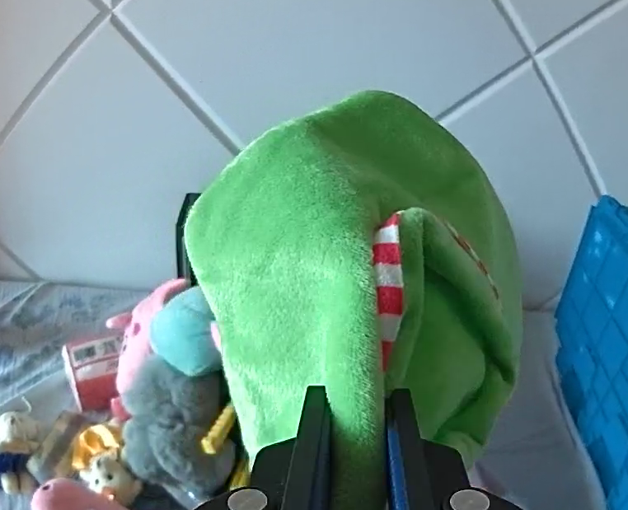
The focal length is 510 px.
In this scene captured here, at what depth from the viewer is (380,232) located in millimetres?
130

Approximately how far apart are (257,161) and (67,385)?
22.73 inches

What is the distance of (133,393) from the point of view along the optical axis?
1.549 feet

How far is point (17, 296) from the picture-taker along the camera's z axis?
2.473 feet

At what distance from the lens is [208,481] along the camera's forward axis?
0.431 metres

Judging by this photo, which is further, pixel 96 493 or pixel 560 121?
pixel 560 121

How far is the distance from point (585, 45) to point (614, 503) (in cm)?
63.8

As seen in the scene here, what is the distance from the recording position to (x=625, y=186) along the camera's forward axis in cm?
77.3

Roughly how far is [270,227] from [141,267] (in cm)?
72.7

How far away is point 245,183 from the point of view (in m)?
0.156

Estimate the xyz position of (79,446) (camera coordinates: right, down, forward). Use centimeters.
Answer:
(-25.0, 19.7, 46.7)

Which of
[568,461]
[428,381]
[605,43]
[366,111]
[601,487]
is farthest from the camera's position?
[605,43]

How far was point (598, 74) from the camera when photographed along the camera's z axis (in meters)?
0.670

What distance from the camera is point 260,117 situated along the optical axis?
27.52 inches

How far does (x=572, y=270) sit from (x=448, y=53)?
347 mm

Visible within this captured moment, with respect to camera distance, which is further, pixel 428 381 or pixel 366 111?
pixel 366 111

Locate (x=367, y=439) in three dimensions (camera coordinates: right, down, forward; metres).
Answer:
(0.011, 0.039, 0.103)

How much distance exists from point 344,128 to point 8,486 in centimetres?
53.4

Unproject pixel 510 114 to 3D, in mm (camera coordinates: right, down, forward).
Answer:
(293, -214, 707)

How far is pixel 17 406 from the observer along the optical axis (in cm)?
54.7

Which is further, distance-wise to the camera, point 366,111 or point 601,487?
point 601,487

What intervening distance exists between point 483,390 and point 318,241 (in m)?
0.083

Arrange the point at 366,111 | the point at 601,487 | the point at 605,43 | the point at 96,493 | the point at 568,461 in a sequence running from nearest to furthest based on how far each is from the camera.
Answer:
the point at 366,111 → the point at 96,493 → the point at 601,487 → the point at 568,461 → the point at 605,43
